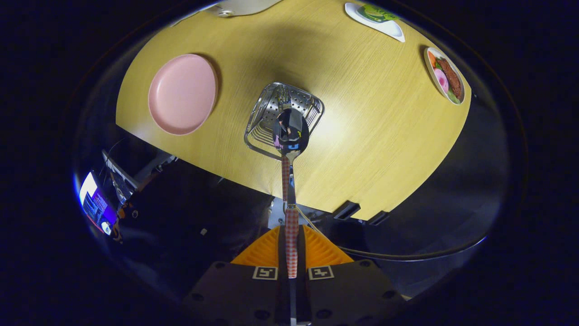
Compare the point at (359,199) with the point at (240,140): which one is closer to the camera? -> Looks like the point at (240,140).
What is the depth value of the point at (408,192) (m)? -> Estimated at 0.373 m.
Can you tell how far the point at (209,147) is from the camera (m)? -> It's 0.293 m away.
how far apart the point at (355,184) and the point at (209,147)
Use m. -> Looks like 0.362 m.
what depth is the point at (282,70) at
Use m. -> That's 0.196 m.
